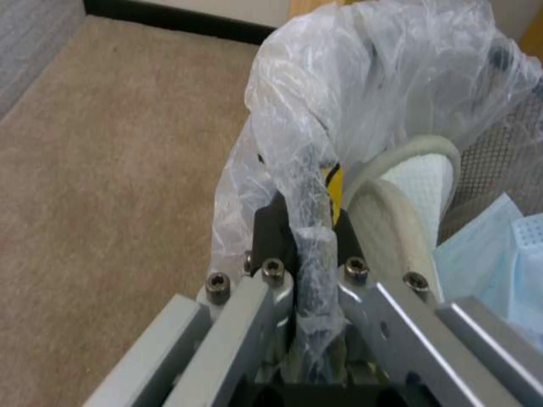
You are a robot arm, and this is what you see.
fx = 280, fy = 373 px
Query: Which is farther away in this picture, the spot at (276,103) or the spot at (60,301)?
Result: The more distant is the spot at (60,301).
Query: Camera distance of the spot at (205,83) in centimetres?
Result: Approximately 69.6 cm.
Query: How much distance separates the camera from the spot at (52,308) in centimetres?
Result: Its depth is about 36.9 cm.
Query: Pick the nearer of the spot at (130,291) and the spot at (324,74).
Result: The spot at (324,74) is closer.
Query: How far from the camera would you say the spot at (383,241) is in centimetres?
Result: Close to 15.6 cm.
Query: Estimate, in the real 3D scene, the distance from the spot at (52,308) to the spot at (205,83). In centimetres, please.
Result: Just about 48.7 cm.
